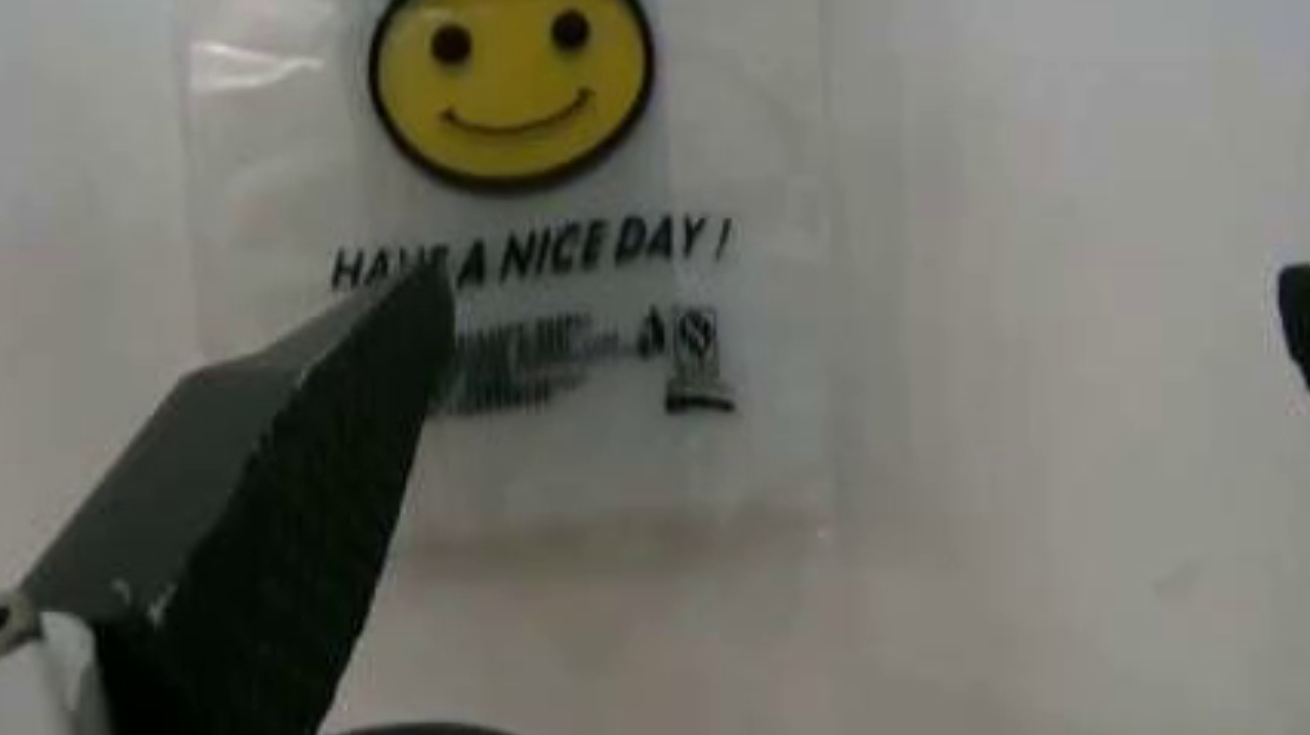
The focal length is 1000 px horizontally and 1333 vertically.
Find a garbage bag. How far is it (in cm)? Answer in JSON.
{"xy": [508, 84], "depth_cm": 48.2}
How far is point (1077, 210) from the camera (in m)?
0.51
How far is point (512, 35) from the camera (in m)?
0.48
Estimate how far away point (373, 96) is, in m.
0.48
